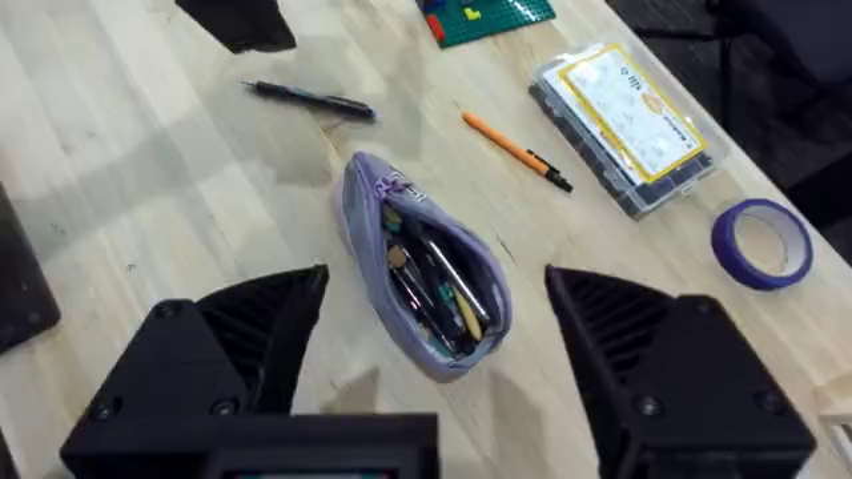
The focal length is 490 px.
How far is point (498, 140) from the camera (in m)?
0.534
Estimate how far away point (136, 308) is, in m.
0.440
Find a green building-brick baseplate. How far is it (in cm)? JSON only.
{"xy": [495, 20], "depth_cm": 59.4}
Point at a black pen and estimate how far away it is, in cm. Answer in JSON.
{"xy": [336, 104], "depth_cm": 52.3}
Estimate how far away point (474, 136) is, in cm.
53.9
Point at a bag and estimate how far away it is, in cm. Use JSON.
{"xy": [374, 188], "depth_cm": 40.3}
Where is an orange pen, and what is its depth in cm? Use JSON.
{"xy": [525, 155], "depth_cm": 52.8}
